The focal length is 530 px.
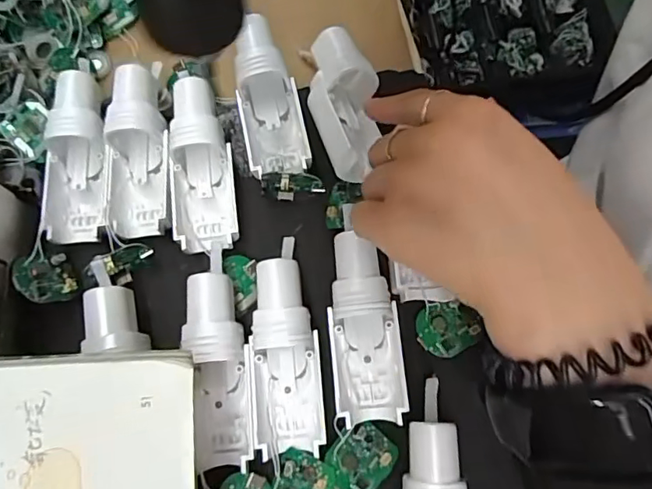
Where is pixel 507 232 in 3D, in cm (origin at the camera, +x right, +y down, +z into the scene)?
(6.4, -0.4, 18.9)

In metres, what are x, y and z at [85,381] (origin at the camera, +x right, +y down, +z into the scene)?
(-0.086, 0.049, 0.188)

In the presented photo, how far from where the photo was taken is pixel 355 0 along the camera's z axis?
1.206 feet

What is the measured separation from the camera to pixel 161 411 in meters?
0.198

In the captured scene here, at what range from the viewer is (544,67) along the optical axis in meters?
0.701

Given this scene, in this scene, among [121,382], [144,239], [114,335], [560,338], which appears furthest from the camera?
[144,239]

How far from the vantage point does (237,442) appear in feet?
0.870

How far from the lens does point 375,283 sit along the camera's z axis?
25.4cm

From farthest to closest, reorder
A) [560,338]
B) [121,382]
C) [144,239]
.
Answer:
[144,239], [121,382], [560,338]

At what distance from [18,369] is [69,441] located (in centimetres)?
3.1

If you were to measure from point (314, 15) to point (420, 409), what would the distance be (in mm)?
273

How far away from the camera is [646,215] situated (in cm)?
21.7

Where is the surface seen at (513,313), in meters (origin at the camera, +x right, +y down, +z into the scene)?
(0.063, 0.023, 0.180)

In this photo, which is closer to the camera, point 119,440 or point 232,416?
point 119,440

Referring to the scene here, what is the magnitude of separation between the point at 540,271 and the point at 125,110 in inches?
8.67

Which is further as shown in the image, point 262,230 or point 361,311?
point 262,230

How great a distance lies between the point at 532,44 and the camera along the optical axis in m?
0.703

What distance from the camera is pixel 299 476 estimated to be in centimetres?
25.8

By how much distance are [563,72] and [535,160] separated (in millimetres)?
566

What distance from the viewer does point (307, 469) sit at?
0.258 metres

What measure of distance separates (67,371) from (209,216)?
12.9 centimetres

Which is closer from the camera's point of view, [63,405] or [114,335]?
[63,405]
